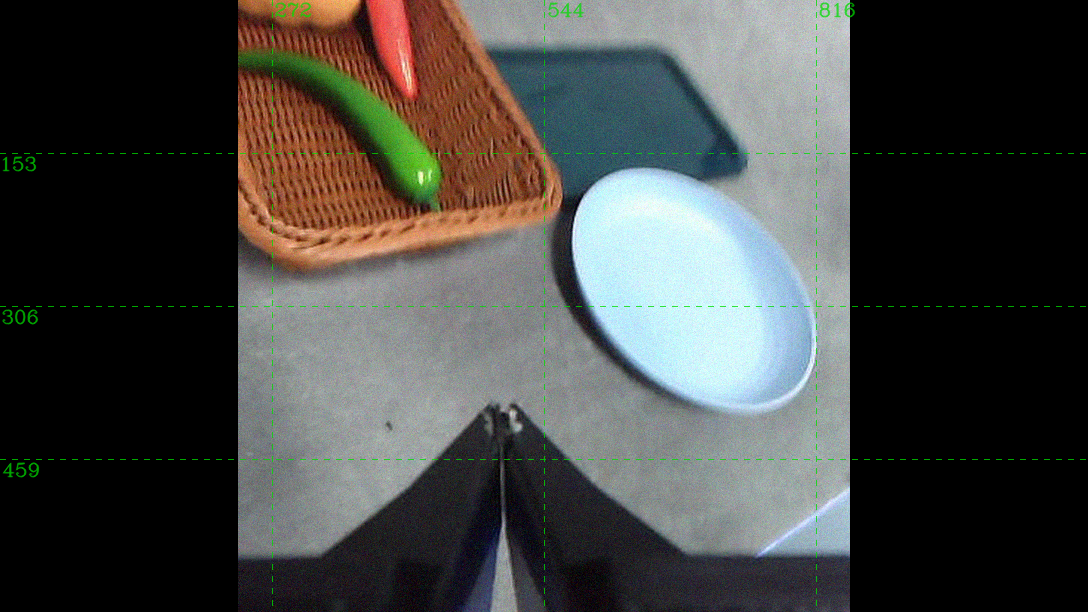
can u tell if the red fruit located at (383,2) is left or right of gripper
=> left
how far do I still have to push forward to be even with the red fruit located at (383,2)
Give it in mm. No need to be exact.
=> 393 millimeters
